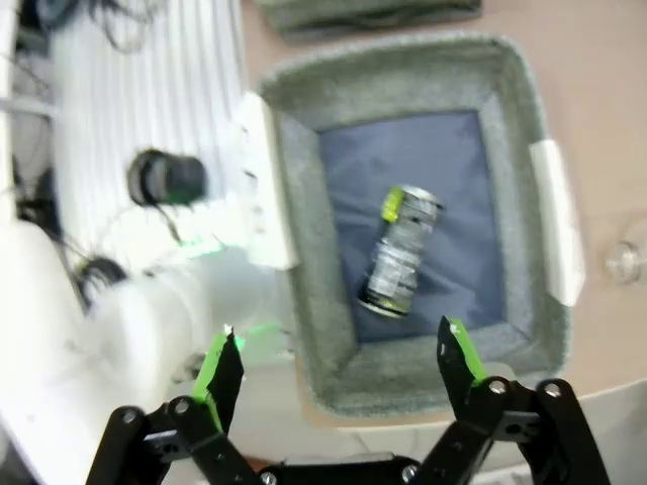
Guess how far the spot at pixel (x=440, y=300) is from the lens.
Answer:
33.7 cm
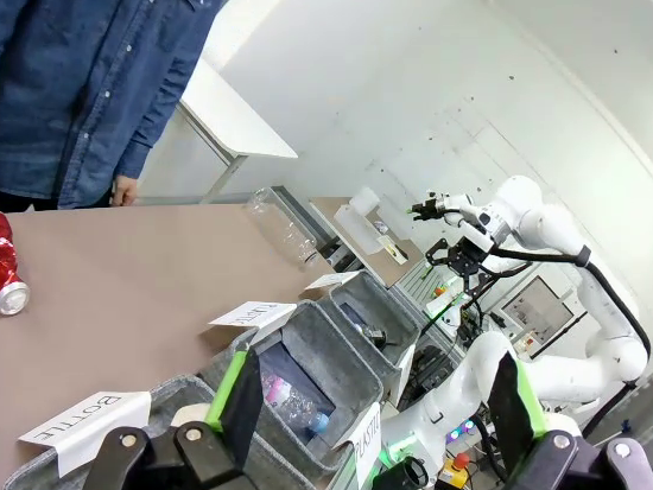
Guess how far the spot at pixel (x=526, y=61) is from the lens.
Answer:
255.1 cm
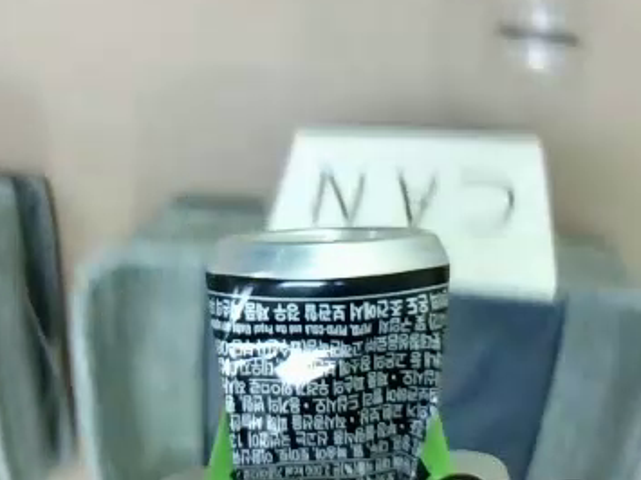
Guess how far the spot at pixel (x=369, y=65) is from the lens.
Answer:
31.1 cm
